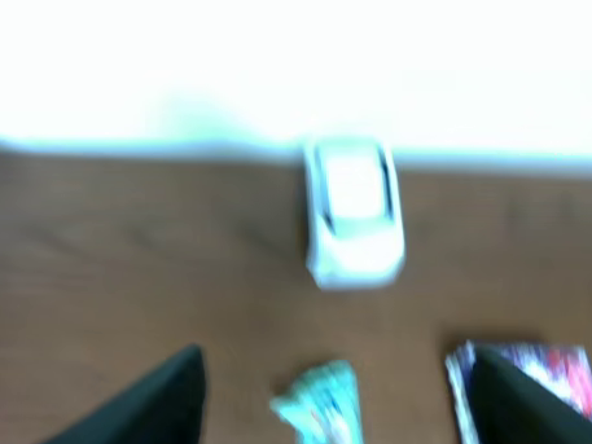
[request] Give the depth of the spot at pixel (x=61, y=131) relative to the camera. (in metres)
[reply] 0.448 metres
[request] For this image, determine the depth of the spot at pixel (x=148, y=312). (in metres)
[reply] 0.393 metres
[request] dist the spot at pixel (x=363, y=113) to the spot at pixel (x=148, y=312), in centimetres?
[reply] 29.3 centimetres
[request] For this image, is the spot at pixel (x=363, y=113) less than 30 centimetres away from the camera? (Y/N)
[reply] N
